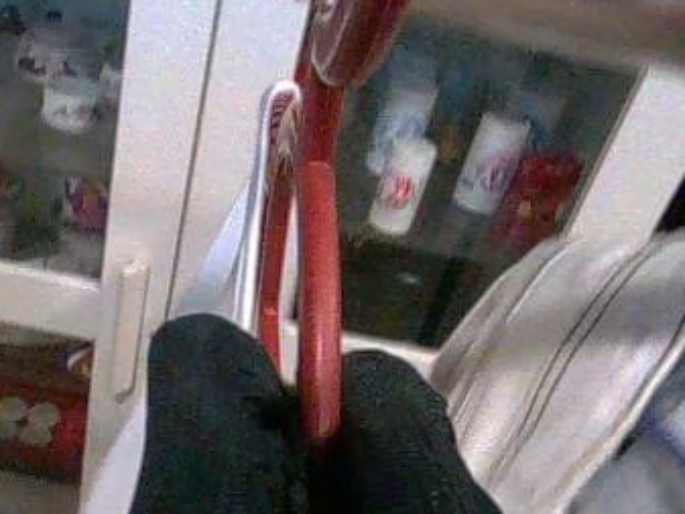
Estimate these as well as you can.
- the spot at pixel (230, 33) camera distance: 0.58 meters
- farther from camera (the spot at pixel (66, 106) vs the spot at pixel (220, 431)): The spot at pixel (66, 106)
- which nearer the spot at pixel (671, 9) or the spot at pixel (204, 133): The spot at pixel (671, 9)
